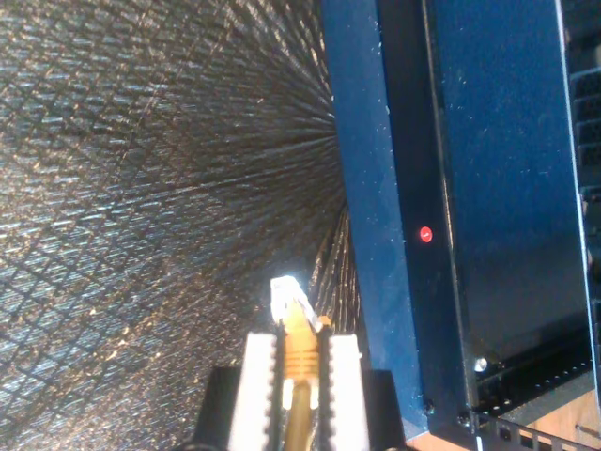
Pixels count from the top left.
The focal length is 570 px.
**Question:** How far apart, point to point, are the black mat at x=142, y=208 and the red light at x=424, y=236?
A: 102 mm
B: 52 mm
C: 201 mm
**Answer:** C

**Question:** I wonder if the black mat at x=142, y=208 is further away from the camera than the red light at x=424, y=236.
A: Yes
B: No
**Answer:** B

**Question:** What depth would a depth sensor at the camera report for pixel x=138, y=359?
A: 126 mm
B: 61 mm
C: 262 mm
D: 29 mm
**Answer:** C

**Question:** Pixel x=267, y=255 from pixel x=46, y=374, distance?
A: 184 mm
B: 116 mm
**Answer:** B

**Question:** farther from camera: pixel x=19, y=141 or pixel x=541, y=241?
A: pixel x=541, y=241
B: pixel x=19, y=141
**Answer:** A

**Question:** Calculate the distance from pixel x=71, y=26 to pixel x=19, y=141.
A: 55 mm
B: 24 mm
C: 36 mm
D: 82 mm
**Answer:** A

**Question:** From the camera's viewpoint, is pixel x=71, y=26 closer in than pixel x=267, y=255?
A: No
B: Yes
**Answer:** B

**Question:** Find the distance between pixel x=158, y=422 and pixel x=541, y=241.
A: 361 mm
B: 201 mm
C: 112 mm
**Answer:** A

